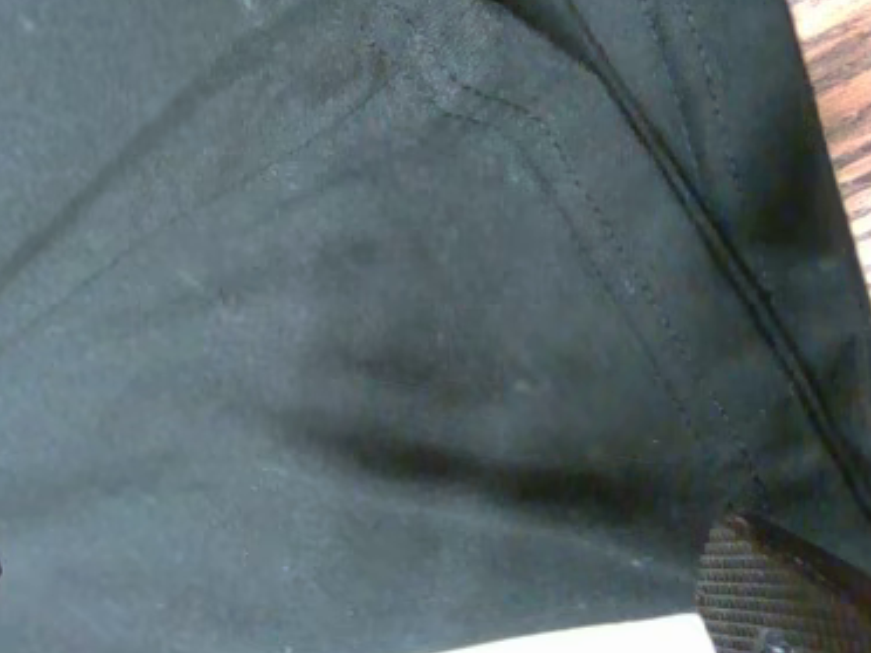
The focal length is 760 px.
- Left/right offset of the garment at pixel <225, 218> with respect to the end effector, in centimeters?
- Left: 2.7 centimeters
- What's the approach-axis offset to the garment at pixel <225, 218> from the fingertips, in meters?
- 0.088 meters
